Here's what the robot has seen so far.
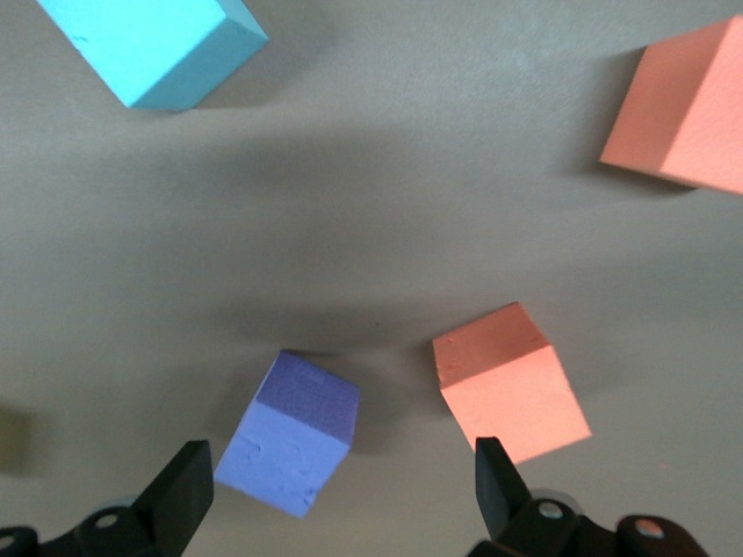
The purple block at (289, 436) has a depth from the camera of 24.7 cm.
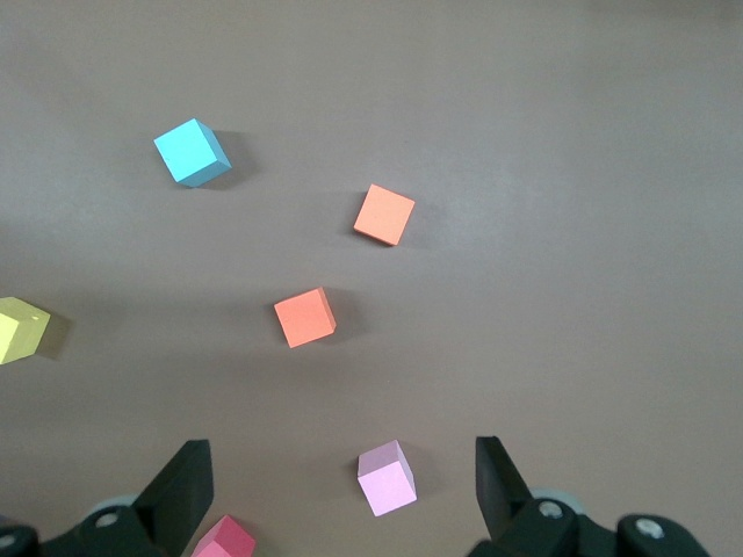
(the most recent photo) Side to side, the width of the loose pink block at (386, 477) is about 6.9 cm.
